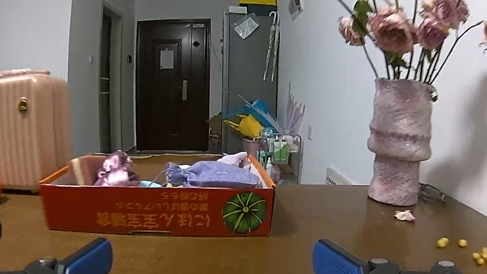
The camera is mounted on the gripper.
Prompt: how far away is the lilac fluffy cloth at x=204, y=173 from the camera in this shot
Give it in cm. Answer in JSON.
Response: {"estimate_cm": 42.6}

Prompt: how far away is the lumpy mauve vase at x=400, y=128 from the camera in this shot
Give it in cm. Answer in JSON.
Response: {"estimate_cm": 48.7}

